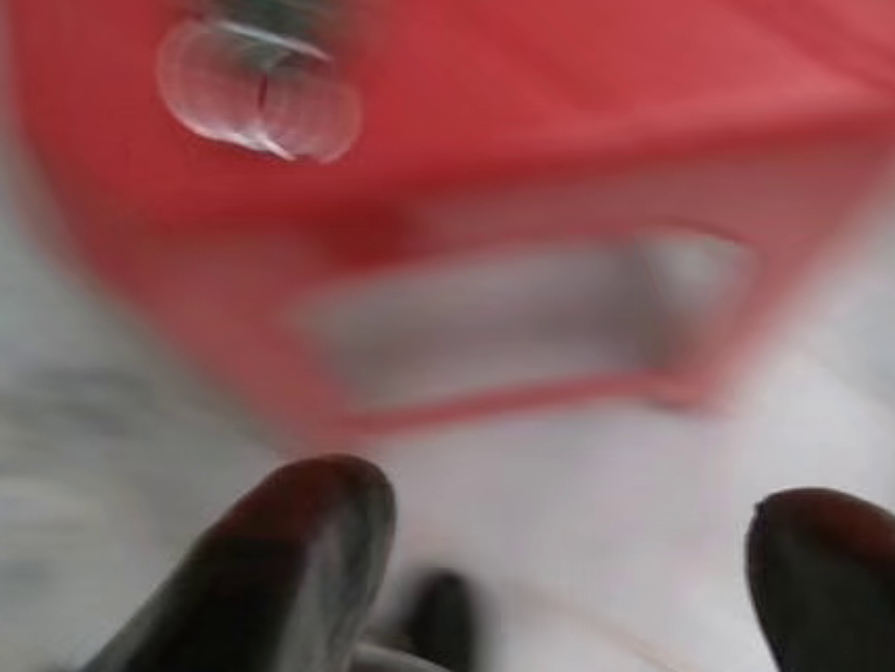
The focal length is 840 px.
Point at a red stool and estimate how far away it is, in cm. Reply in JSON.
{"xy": [553, 103], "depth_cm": 21.0}
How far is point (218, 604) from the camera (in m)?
0.066
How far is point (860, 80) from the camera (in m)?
0.213
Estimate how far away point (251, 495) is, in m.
0.086
